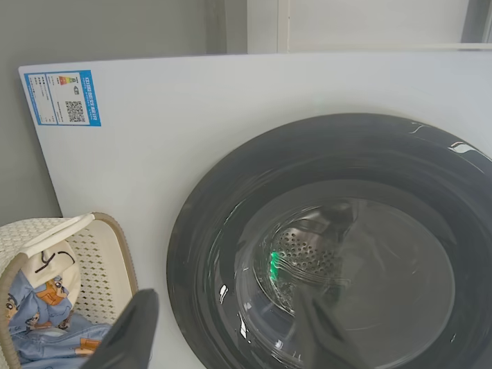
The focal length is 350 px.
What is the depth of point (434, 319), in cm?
46.6
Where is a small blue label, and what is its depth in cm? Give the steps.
Position in the image: (60, 90)
Endpoints: (61, 72), (64, 125)
Size in pixels = √((64 - 61)² + (125 - 72)²) = 53 px
Actual size ≈ 6.5 cm
Depth = focal length · actual size / size in pixels = 350 · 6.5 / 53 = 42.9 cm
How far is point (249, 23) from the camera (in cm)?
91.1
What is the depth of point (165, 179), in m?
0.452
